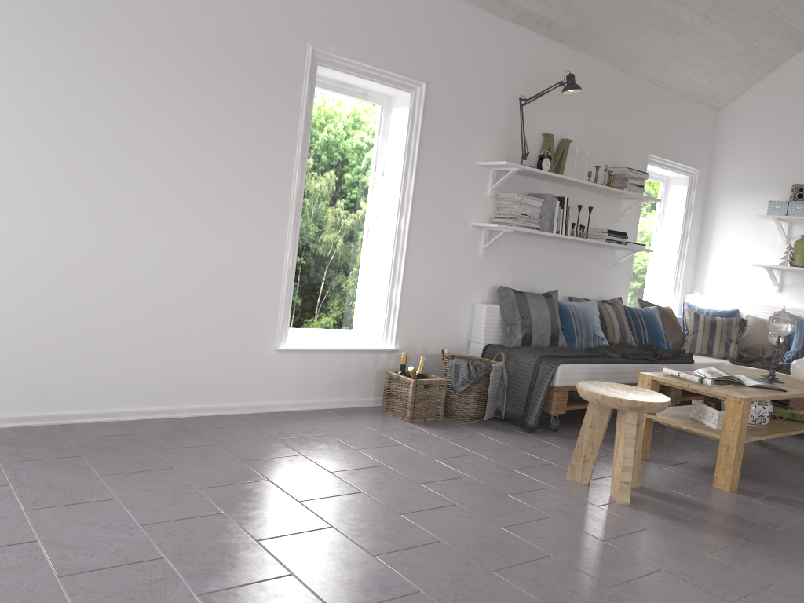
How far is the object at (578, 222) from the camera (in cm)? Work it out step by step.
Edges: (580, 204), (575, 236)
Physical size ≈ 24.7 cm
Size in the image = √((580 − 575)² + (236 − 204)²) = 32 px
Focal length ≈ 700 px
Depth = focal length × physical size / size in the image = 700 × 24.7 / 32 = 540.3 cm
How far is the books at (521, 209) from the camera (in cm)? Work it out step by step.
Edges: (496, 207), (540, 210)
Physical size ≈ 31.4 cm
Size in the image = √((540 − 496)² + (210 − 207)²) = 44 px
Depth = focal length × physical size / size in the image = 700 × 31.4 / 44 = 499.5 cm
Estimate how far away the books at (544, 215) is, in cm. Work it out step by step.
Edges: (541, 193), (541, 231)
Physical size ≈ 27.1 cm
Size in the image = 231 − 193 = 38 px
Depth = focal length × physical size / size in the image = 700 × 27.1 / 38 = 499.2 cm
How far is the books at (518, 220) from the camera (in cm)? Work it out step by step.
Edges: (493, 217), (539, 223)
Physical size ≈ 32.7 cm
Size in the image = √((539 − 493)² + (223 − 217)²) = 46 px
Depth = focal length × physical size / size in the image = 700 × 32.7 / 46 = 497.6 cm
